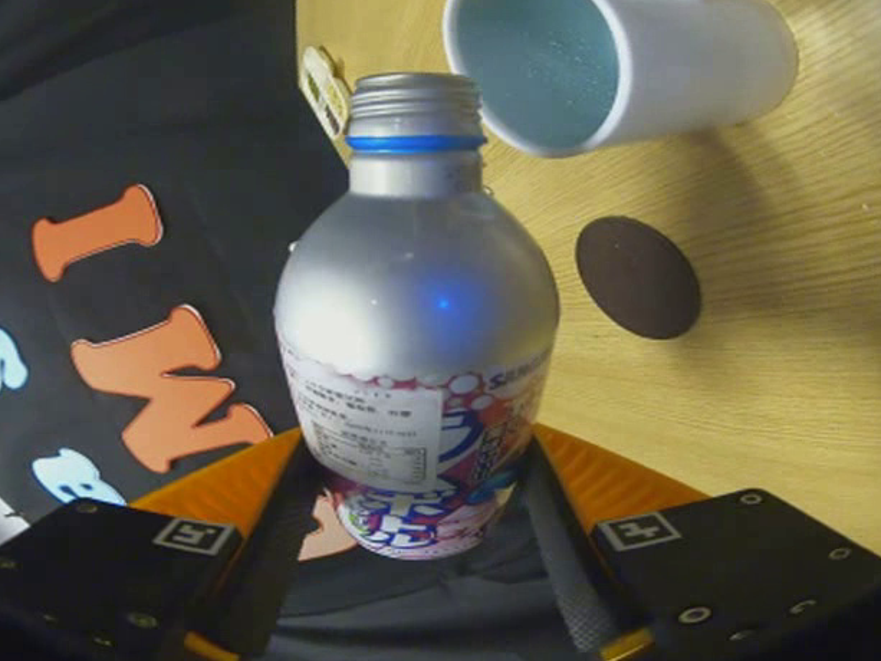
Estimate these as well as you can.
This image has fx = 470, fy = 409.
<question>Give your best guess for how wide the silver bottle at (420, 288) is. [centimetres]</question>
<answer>5.9</answer>
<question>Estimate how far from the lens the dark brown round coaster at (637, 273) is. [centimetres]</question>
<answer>21.1</answer>
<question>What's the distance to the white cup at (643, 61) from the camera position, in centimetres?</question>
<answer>7.8</answer>
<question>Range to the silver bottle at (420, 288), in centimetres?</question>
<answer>8.4</answer>
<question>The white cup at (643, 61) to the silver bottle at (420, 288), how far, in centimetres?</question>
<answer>7.0</answer>
